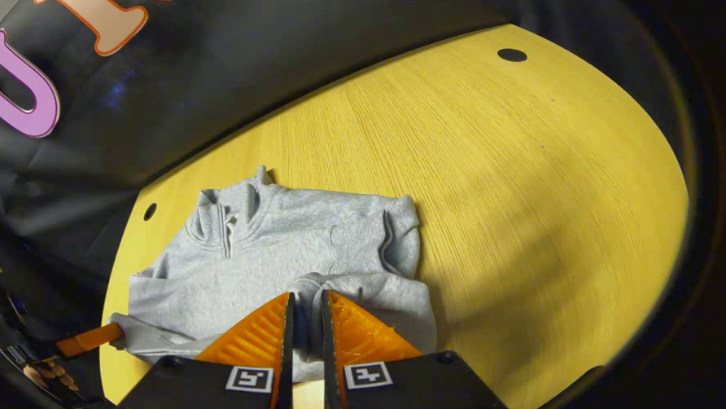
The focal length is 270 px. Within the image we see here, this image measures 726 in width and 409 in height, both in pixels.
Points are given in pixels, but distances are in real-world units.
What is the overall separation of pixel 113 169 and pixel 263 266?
48.7 cm

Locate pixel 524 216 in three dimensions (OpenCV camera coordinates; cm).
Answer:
(16.4, 1.7, 22.6)

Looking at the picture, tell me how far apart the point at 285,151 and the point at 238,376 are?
1.300 feet

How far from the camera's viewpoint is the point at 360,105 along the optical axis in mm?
407

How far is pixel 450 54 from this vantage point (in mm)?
404

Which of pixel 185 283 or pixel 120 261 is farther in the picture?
pixel 120 261

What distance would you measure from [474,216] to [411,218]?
67 mm

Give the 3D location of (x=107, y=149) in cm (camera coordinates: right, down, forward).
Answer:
(-51.6, -12.1, 33.2)

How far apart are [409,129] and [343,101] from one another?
6.27 inches

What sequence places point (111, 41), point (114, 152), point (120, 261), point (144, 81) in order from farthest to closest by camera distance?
1. point (120, 261)
2. point (114, 152)
3. point (144, 81)
4. point (111, 41)

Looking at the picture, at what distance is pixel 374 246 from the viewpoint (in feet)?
0.723

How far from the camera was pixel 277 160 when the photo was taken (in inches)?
15.84

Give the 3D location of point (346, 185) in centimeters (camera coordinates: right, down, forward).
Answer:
(-2.0, -2.7, 32.8)

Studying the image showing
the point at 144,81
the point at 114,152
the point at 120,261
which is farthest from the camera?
the point at 120,261

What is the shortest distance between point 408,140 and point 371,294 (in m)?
0.242

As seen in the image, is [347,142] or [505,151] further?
[347,142]

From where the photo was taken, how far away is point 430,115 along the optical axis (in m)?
0.341

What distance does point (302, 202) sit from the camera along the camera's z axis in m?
0.296

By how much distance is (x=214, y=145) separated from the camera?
510 mm

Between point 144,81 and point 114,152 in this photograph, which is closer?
point 144,81

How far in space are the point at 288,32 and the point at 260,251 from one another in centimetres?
35.9

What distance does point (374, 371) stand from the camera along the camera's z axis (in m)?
0.071

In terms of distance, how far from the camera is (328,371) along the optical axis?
0.248 ft
